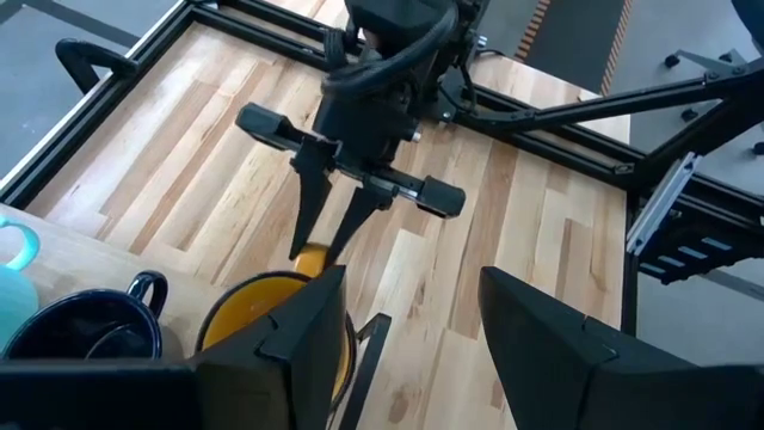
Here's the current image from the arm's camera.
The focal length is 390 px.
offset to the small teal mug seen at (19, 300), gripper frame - Left 32.6 cm, then down 12.4 cm, then forward 18.8 cm.
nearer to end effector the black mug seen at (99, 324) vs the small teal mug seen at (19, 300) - The black mug.
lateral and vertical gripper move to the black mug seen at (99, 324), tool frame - Left 23.4 cm, then down 12.5 cm.
